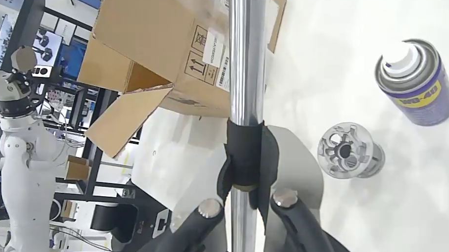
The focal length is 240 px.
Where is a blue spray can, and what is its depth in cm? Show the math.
Pixel: (410, 74)
Edges: (386, 94), (445, 73)
Size in pixels = √((445 - 386)² + (94 - 73)²) = 63 px
Real size ≈ 4.5 cm
Depth = focal length · real size / size in pixels = 240 · 4.5 / 63 = 17.1 cm
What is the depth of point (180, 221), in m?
0.081
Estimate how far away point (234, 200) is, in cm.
12.7
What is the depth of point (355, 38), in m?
0.316
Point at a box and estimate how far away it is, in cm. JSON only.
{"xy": [146, 47], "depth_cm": 26.7}
